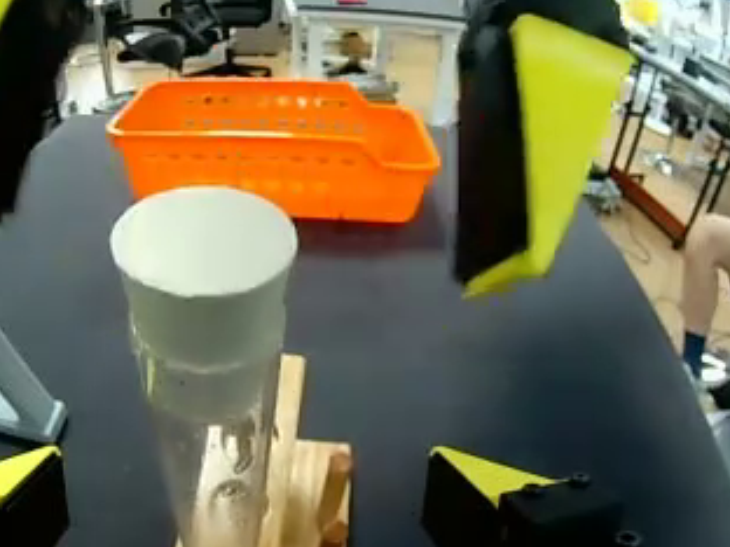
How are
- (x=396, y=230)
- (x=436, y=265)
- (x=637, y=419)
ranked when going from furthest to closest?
(x=396, y=230)
(x=436, y=265)
(x=637, y=419)

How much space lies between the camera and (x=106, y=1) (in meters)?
1.87

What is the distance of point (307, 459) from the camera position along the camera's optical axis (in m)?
0.25

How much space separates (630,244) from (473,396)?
6.648 ft

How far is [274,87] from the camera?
49.8 cm

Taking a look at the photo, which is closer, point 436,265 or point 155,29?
point 436,265

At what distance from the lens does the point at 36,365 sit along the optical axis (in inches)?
11.01

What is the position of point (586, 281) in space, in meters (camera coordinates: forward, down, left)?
(0.440, 0.007, -0.212)

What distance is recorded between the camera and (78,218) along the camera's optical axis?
415 millimetres

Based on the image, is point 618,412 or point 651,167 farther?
point 651,167

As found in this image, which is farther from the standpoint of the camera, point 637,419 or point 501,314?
point 501,314

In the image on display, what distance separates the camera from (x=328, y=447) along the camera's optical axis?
25.9 centimetres

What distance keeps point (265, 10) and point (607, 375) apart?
3.04 m

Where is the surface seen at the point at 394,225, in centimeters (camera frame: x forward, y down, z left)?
(46.5, -4.4, -2.8)

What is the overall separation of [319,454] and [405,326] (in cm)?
13.5

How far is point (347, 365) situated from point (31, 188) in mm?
400

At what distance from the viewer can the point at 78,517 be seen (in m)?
0.21

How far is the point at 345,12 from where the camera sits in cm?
149.6

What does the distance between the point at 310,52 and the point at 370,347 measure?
1.55 metres

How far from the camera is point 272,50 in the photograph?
140.39 inches

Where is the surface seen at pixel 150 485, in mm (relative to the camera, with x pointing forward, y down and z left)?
(236, 118, 112)

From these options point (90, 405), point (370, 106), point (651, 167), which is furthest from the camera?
point (651, 167)

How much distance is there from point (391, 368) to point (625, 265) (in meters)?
0.30
